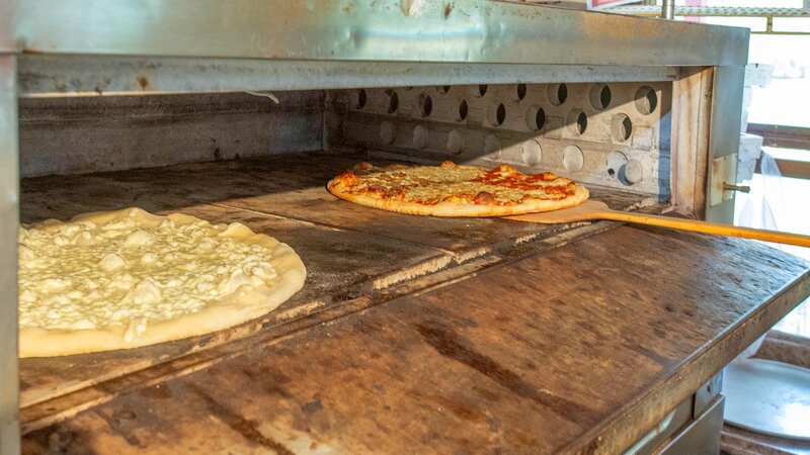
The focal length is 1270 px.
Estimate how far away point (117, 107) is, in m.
2.15
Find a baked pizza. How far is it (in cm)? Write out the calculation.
Pixel: (144, 279)
Opposite edges: (20, 291), (304, 267)
Span in the image = √((304 - 20)² + (291 - 267)²) = 285 px
Physical span ≈ 33.4 cm
Distance = focal length × physical span / span in the image = 1270 × 33.4 / 285 = 148.8 cm
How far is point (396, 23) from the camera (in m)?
1.31
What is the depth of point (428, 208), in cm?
191.2
